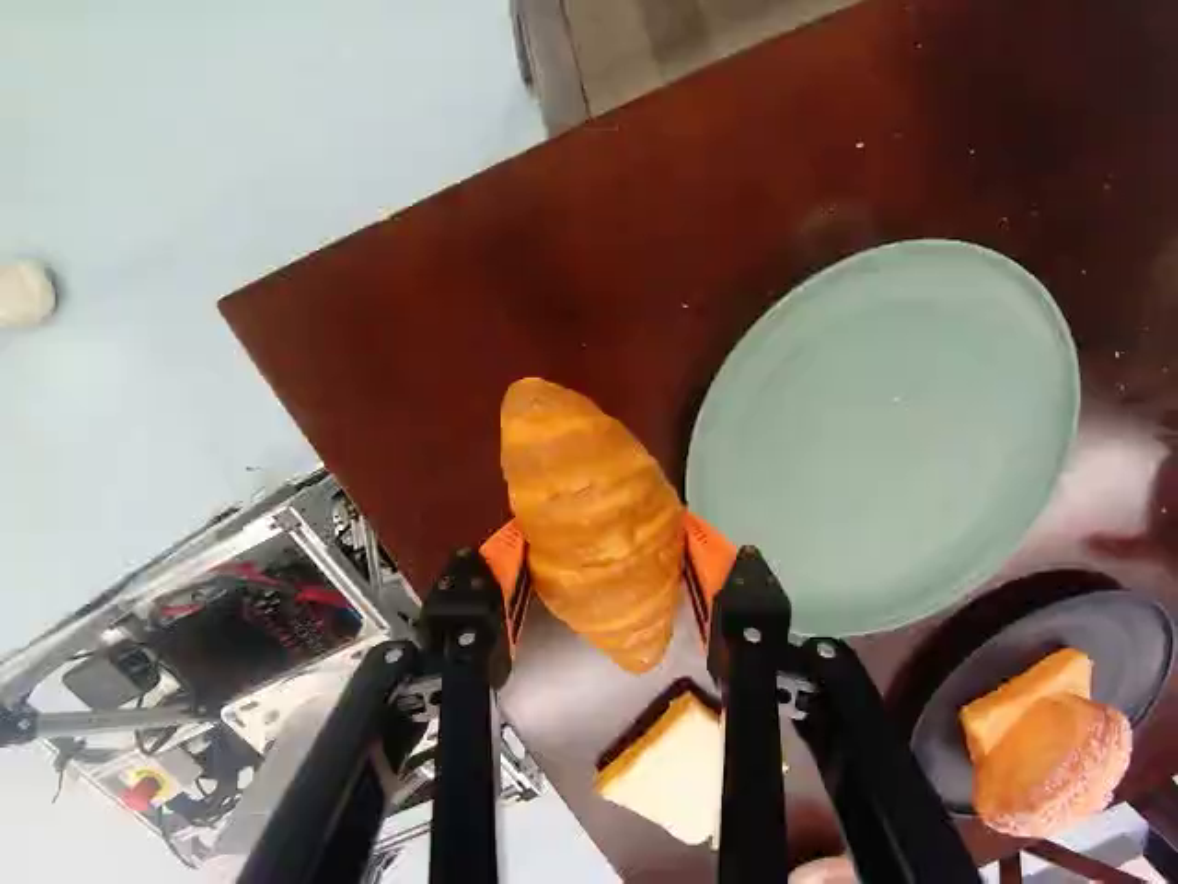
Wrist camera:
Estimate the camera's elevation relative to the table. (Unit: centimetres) 26 cm.
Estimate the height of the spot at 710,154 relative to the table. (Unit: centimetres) 0 cm.
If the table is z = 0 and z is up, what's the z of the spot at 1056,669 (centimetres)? 2 cm.
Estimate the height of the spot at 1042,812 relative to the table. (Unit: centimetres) 7 cm.
